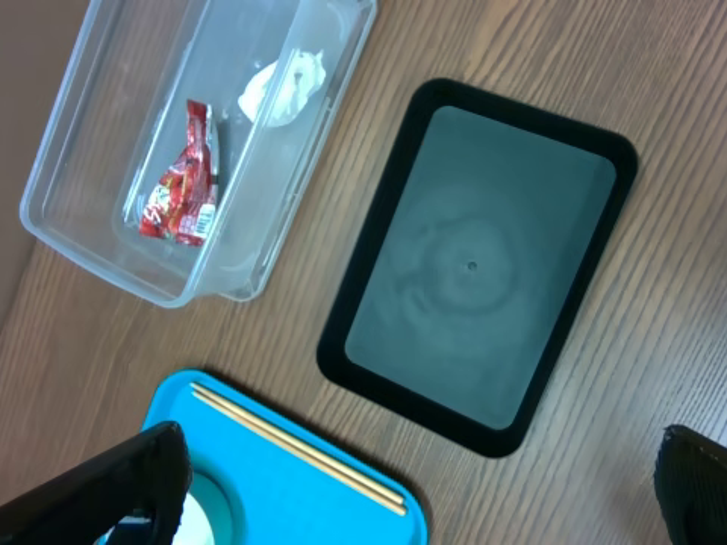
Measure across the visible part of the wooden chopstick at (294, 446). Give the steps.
Real span ≈ 23.9 cm
Edges: (193, 390), (405, 507)
Span in pixels = sqrt((405 - 193)^2 + (507 - 390)^2) = 242 px
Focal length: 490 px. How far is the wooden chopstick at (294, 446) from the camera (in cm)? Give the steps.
Depth = focal length * real span / span in pixels = 490 * 23.9 / 242 = 48.4 cm
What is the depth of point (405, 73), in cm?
44.4
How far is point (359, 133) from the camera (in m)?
0.455
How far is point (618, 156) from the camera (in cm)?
39.9
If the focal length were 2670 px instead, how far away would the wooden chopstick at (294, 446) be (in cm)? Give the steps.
Depth = focal length * real span / span in pixels = 2670 * 23.9 / 242 = 263.7 cm
